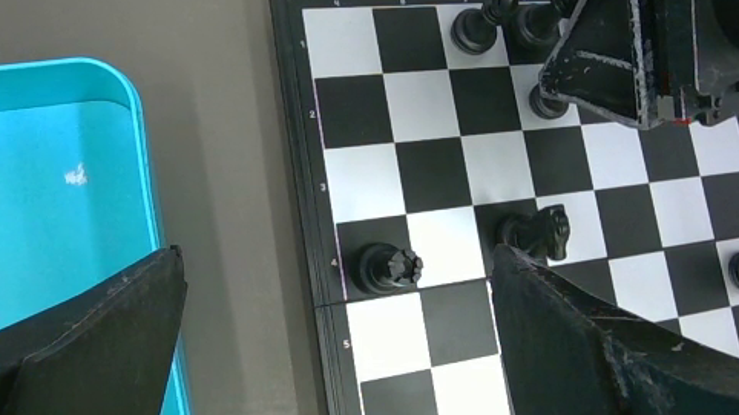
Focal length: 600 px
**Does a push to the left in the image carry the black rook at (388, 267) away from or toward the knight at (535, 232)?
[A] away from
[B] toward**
[A] away from

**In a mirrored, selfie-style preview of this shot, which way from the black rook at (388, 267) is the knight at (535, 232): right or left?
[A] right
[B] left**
[B] left

